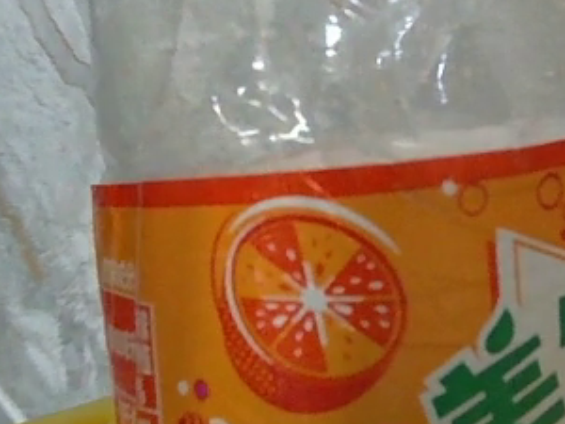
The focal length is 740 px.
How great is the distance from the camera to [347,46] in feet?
0.230

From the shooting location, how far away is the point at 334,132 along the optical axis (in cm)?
6.7

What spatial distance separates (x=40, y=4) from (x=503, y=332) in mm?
150

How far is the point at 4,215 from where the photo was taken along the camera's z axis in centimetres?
18.4

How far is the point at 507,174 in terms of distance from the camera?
5.6 cm

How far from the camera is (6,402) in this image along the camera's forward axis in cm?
19.0

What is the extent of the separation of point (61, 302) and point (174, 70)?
0.391ft

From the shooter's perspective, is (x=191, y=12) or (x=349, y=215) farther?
(x=191, y=12)

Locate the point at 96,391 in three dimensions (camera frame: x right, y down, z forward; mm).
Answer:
(-41, 40, 179)

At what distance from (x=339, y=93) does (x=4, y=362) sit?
14.7cm

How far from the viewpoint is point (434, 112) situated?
0.221 feet

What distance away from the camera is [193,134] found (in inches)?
2.78

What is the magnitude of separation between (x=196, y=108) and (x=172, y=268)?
0.018 metres

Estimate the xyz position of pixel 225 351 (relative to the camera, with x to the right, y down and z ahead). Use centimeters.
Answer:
(-0.4, 1.0, 5.7)

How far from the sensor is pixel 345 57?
70mm

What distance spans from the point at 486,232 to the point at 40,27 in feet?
0.478

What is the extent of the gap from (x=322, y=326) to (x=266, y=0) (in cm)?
3.5

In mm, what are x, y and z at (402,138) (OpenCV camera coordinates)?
(11, -7, 66)

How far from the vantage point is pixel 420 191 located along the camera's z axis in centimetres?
5.4

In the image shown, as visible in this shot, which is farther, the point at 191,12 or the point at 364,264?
the point at 191,12
